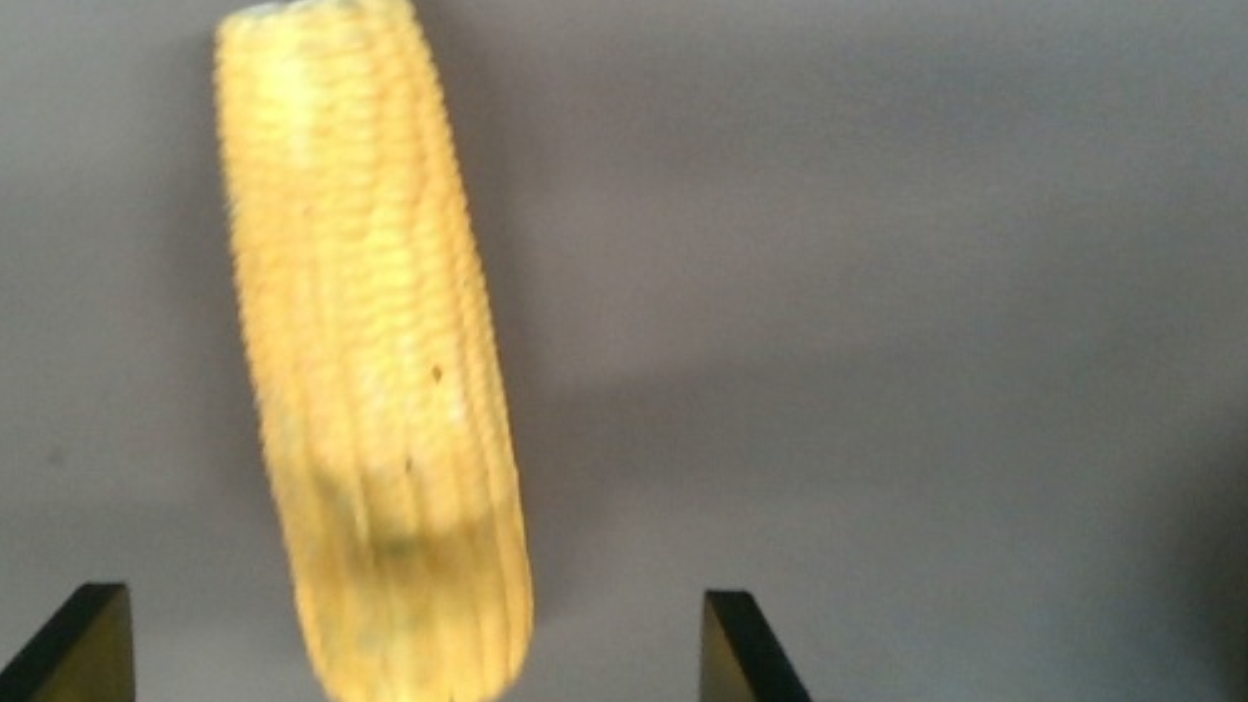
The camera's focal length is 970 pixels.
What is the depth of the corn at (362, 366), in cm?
18.7
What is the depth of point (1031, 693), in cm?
26.4
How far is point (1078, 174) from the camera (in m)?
0.222
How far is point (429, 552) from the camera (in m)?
0.190
